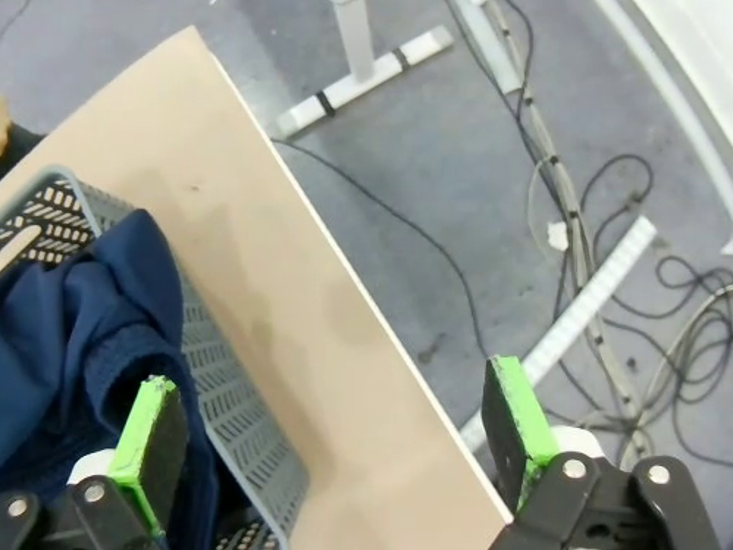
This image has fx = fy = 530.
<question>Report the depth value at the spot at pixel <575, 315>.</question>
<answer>about 123.9 centimetres</answer>
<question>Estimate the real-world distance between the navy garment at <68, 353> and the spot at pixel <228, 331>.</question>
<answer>about 17.1 centimetres</answer>
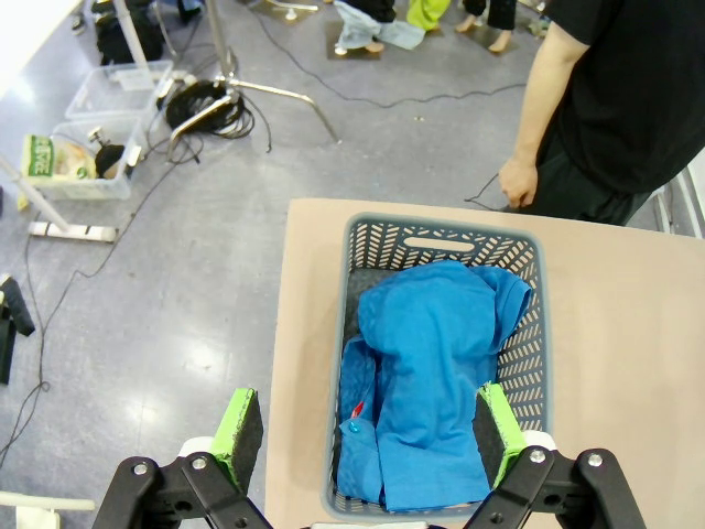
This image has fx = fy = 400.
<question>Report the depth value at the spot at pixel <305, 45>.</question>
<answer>about 192.8 centimetres</answer>
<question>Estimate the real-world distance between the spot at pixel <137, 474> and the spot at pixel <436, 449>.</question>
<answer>about 36.2 centimetres</answer>
